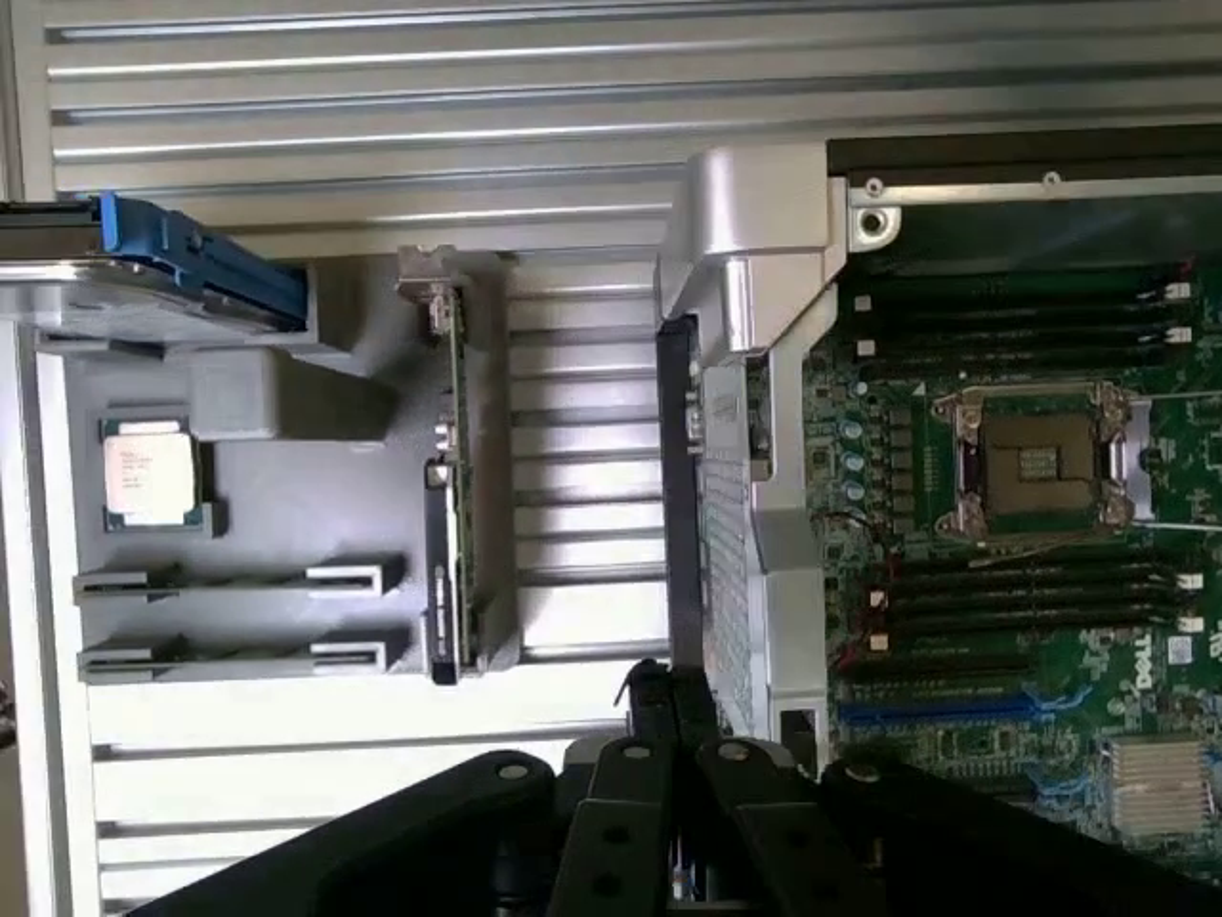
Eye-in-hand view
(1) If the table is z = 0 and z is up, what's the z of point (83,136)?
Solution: Approximately 0 millimetres.
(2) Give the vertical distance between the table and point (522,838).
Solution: Approximately 280 millimetres.
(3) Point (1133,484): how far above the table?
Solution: Approximately 24 millimetres.
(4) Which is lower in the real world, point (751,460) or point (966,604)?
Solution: Point (966,604).
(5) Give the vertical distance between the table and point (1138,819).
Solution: Approximately 19 millimetres.
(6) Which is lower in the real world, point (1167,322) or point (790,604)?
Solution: Point (1167,322).
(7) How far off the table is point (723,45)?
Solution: Approximately 0 millimetres.
